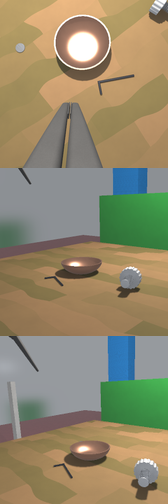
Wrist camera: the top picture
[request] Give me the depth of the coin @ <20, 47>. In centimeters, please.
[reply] 41.7 cm
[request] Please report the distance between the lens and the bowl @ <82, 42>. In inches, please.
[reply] 16.2 in
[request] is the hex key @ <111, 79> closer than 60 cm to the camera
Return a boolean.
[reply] true
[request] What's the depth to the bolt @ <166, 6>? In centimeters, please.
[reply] 39.0 cm
